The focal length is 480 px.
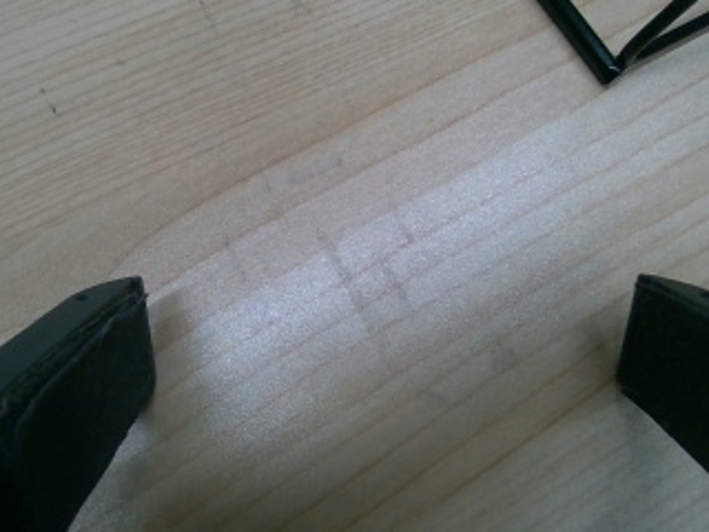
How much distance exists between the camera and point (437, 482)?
92mm

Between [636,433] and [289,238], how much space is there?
7.9 cm

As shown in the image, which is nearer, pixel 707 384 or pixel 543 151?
pixel 707 384

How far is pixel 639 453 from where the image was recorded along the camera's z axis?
0.093 metres

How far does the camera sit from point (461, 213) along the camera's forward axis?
10.6 centimetres

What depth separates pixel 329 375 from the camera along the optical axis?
9.7cm

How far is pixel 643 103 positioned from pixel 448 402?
8.3 centimetres

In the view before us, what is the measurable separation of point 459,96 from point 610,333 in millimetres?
61

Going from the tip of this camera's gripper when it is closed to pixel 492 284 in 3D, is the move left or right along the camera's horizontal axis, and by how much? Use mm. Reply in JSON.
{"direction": "right", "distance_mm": 23}

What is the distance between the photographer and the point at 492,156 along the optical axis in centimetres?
10.9

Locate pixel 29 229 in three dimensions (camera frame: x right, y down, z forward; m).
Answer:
(-0.071, -0.008, 0.101)

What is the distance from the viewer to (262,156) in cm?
10.7

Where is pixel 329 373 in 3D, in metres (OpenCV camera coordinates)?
(-0.005, 0.022, 0.097)

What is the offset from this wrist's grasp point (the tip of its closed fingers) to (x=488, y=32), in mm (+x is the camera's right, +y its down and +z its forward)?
(27, -63, 4)

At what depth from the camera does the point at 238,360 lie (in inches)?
3.81

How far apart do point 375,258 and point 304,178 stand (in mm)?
24

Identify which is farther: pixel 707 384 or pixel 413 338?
pixel 413 338

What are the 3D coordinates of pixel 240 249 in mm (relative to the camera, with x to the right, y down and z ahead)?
(-25, -4, 102)

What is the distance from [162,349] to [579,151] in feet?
0.330

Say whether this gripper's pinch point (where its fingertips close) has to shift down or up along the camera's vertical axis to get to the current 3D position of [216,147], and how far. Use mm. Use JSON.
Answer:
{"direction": "up", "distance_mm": 33}

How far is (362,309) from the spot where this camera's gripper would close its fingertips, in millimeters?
14

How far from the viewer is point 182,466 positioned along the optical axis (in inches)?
3.61

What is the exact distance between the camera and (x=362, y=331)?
0.099 meters

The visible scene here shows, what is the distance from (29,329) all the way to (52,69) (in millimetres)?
78
